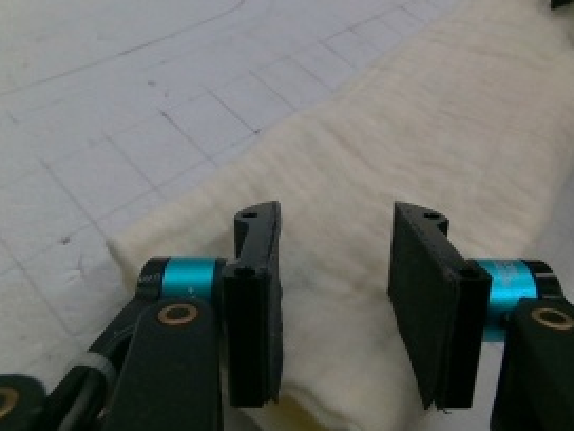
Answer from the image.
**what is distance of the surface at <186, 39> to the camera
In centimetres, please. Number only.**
17.6

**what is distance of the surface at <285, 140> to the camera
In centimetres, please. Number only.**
13.8

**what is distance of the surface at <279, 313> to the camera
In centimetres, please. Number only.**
8.6

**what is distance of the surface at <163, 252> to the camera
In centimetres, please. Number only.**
9.9

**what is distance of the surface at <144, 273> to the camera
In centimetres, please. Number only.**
8.1

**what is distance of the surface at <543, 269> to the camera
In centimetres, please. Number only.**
8.0

